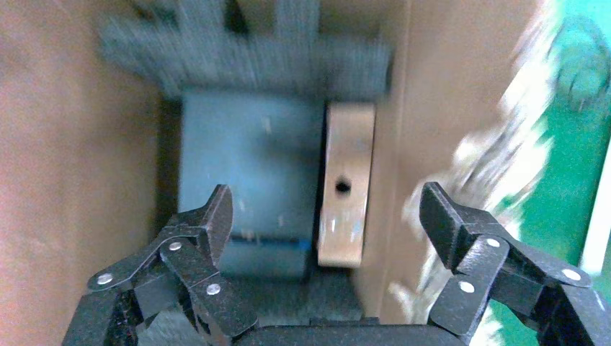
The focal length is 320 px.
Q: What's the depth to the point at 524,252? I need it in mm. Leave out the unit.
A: 100
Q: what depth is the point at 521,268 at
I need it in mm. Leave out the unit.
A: 99
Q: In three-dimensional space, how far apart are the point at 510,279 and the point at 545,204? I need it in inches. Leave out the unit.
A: 12.1
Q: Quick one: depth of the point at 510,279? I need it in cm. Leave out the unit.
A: 9.8
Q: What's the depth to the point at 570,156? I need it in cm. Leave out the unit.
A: 32.7
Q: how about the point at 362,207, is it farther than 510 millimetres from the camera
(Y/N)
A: N.
